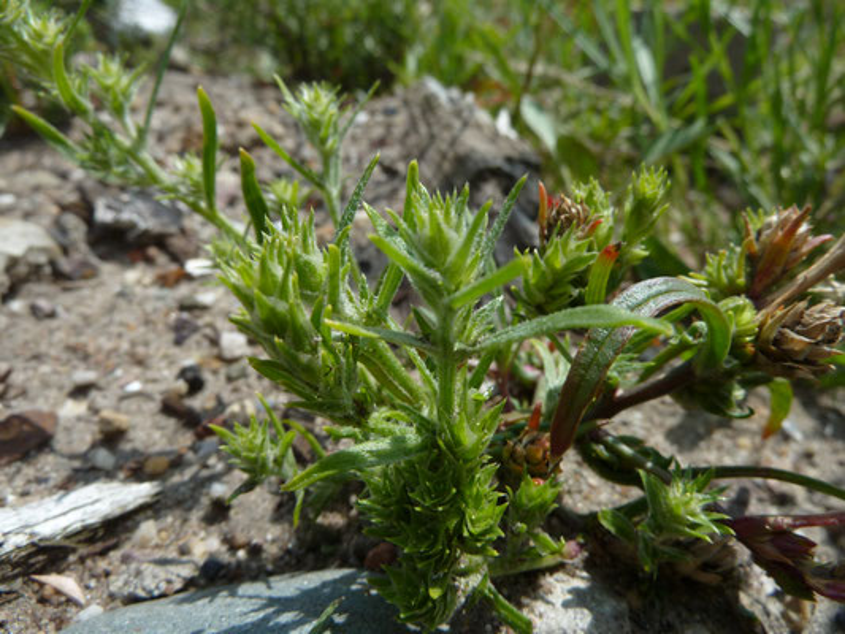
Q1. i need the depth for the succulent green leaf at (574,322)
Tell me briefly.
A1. Looks like 0.100 meters.

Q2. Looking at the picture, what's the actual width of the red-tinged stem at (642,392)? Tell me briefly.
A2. Best guess: 0.003 meters.

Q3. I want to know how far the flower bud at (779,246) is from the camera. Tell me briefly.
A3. Its depth is about 0.131 meters.

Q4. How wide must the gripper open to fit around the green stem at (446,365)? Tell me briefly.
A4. About 0.002 meters across.

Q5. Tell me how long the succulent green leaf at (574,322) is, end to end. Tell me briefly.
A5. I'd say 0.023 meters.

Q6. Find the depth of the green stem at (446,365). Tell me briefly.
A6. Its depth is about 0.108 meters.

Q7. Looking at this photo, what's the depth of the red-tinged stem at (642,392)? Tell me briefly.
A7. Estimated at 0.138 meters.

